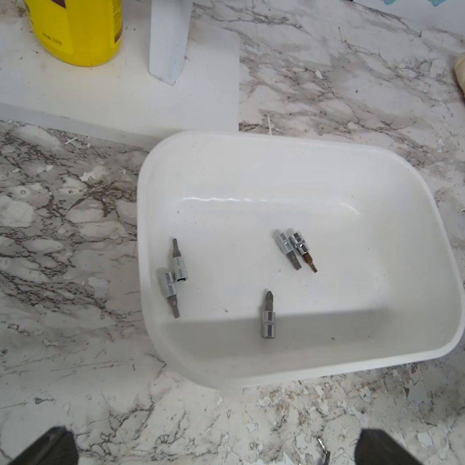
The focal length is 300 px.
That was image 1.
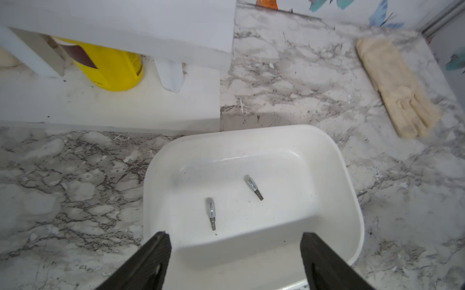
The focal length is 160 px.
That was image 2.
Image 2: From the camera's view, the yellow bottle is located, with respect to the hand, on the left.
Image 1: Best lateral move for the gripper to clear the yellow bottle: right.
